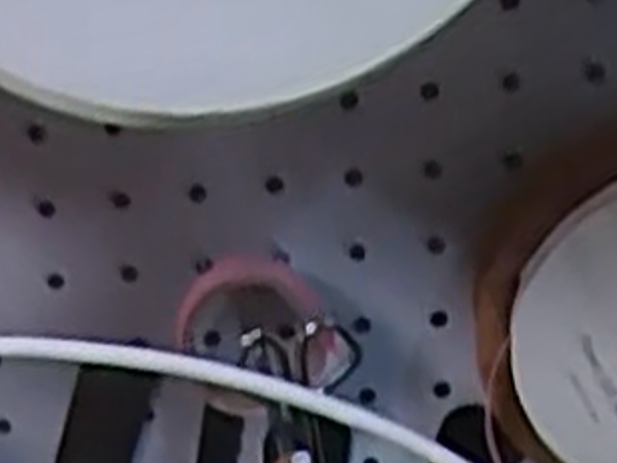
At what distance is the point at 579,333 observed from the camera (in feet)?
1.374

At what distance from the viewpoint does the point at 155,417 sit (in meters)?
0.480

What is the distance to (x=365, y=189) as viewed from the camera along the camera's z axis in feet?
1.559

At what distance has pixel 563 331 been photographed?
16.49 inches

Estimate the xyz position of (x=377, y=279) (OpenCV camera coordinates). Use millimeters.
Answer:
(22, 16, 486)

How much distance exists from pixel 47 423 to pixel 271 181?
11.0cm

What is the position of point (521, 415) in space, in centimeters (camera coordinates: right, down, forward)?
(6.0, 5.3, 43.5)

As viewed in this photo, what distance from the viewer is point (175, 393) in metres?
0.473

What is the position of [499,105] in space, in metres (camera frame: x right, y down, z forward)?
(0.057, -0.038, 0.474)

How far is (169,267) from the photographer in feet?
1.602

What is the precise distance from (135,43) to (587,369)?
0.506 ft

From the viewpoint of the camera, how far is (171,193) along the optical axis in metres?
0.468

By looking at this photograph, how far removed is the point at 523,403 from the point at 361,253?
0.266 ft

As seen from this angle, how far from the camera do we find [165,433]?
1.586 ft

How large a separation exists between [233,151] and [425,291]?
83 millimetres

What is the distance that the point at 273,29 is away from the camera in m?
0.438

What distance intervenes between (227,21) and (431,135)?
8.7cm
